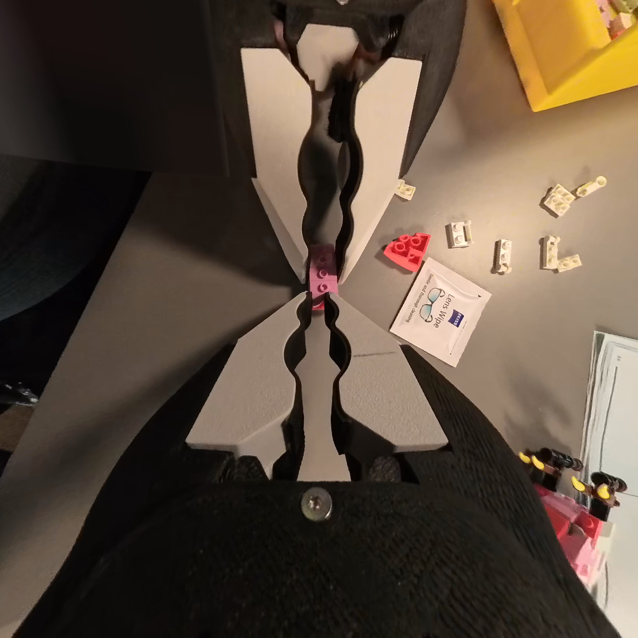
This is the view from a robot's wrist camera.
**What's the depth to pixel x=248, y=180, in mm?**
~167 mm

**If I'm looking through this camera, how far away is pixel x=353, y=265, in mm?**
~155 mm

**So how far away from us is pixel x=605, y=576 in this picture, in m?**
~0.163 m

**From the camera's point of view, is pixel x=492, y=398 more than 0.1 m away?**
Yes

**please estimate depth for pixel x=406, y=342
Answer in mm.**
~175 mm

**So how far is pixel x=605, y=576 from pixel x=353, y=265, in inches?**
~9.6 in

